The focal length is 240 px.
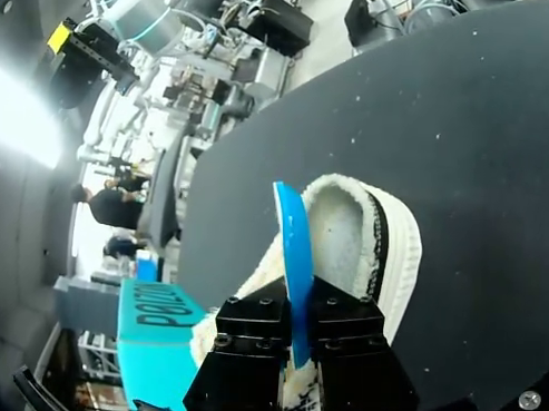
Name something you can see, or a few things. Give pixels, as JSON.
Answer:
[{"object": "insole", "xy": [290, 244]}]

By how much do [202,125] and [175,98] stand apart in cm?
80.4

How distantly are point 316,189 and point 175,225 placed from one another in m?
1.15

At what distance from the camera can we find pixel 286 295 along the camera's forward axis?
9.2 cm

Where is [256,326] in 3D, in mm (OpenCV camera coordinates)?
(-7, 43, 75)

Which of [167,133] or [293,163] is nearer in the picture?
[293,163]

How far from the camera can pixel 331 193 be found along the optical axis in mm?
138

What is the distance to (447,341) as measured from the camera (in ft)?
0.30

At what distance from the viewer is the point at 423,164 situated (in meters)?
0.13

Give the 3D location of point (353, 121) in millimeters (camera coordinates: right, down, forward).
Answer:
(69, -74, 191)

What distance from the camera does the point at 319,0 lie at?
1.80m

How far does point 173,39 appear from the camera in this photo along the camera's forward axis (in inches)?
13.86

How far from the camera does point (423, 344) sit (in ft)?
0.34

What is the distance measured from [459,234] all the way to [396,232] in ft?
0.14

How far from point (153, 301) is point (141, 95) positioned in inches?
71.05

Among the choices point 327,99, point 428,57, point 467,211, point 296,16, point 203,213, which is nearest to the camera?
point 467,211

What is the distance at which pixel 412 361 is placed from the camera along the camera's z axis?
0.11 m

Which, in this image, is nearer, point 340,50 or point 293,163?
point 293,163
